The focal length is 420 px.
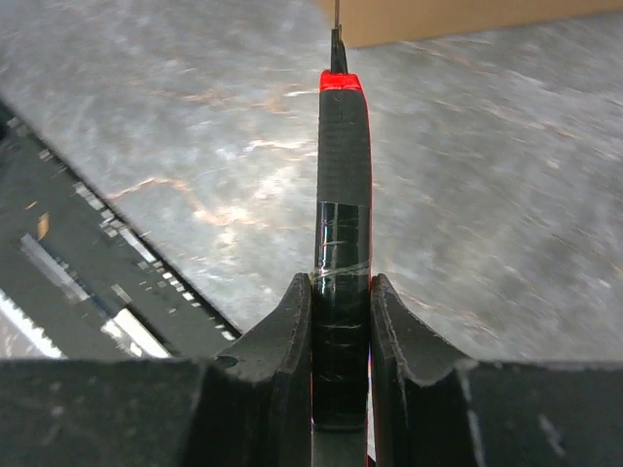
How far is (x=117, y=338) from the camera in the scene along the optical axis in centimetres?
33.1

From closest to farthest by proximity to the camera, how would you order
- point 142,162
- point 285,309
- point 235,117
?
1. point 285,309
2. point 235,117
3. point 142,162

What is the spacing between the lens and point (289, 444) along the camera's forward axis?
0.061 metres

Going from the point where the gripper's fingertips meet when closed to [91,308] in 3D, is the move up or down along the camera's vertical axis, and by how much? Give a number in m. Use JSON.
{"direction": "down", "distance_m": 0.040}

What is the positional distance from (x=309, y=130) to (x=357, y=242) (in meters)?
0.169

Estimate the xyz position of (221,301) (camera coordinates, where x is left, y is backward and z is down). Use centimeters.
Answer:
(6.4, -30.9, 4.9)

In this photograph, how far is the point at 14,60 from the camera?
0.333 m

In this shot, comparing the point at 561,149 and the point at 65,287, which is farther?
the point at 65,287

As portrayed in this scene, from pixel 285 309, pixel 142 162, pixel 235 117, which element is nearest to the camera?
pixel 285 309

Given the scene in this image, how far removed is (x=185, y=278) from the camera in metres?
0.315

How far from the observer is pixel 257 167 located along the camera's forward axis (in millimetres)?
290

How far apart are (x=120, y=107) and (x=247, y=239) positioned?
13.3cm

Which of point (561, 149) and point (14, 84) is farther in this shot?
point (14, 84)

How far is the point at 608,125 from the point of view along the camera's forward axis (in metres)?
0.229

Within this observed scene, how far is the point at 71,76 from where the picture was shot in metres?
0.322

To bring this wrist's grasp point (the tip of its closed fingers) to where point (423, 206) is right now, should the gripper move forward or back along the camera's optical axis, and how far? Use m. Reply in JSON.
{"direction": "forward", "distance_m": 0.114}

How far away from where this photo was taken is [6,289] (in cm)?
35.5

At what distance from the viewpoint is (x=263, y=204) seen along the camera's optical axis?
292 millimetres

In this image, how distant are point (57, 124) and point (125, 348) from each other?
0.175 m

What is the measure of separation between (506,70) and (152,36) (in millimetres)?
237

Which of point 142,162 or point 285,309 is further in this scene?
point 142,162

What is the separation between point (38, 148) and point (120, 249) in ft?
0.328

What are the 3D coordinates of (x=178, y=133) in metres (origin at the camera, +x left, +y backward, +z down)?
(0.092, -0.303, -0.070)

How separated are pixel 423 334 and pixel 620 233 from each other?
0.707 feet

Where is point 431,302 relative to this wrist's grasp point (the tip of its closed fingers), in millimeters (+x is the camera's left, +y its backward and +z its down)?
(-67, -119, 28)

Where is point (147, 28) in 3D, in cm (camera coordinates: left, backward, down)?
(11.2, -30.1, -14.2)

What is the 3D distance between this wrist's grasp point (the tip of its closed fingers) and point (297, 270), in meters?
0.144
